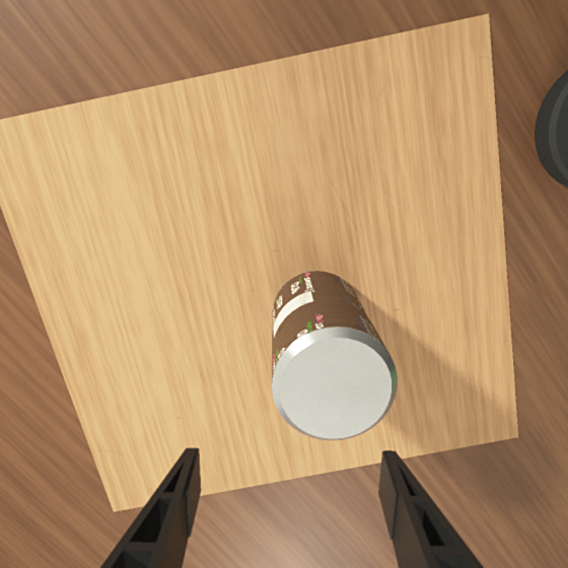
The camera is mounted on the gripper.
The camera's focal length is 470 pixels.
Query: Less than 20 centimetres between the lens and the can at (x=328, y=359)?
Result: No
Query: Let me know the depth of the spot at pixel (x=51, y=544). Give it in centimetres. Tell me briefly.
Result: The depth is 41.5 centimetres.
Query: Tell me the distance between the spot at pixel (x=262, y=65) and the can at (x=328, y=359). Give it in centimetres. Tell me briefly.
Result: Estimated: 20.0 centimetres.
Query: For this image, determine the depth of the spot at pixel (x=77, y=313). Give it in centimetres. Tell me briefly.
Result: Close to 35.5 centimetres.
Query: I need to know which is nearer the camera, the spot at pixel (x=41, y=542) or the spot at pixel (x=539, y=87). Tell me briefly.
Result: It's the spot at pixel (x=539, y=87).
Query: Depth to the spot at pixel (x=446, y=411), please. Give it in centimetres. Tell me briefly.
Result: About 38.5 centimetres from the camera.
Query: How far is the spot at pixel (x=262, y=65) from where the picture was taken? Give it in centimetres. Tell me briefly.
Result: The camera is 31.0 centimetres from the spot at pixel (x=262, y=65).
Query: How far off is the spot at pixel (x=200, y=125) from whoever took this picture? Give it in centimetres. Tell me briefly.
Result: Around 31.9 centimetres.
